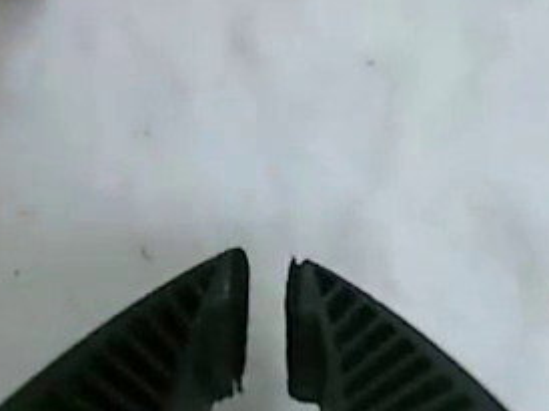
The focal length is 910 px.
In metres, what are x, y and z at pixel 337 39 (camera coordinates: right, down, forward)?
(0.011, -0.030, 0.163)

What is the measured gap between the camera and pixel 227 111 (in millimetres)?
163

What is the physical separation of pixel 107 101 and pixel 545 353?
8.9 cm

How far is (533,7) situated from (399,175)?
0.04 meters

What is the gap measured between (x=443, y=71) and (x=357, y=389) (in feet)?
0.24

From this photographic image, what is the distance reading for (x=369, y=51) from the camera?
6.41 inches

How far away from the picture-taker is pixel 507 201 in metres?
0.16

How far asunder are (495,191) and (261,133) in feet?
0.14

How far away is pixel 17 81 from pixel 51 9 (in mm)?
15

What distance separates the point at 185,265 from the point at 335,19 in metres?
0.05

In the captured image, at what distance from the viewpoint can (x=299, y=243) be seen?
160 millimetres

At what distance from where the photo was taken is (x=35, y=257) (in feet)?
0.53

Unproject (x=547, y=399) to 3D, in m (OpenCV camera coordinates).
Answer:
(0.047, 0.033, 0.156)

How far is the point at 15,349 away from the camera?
6.35 inches

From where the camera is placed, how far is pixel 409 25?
6.41 inches

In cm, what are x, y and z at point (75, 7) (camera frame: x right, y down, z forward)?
(-3.7, -3.6, 16.6)

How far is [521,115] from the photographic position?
161mm

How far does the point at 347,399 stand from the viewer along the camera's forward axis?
0.356ft
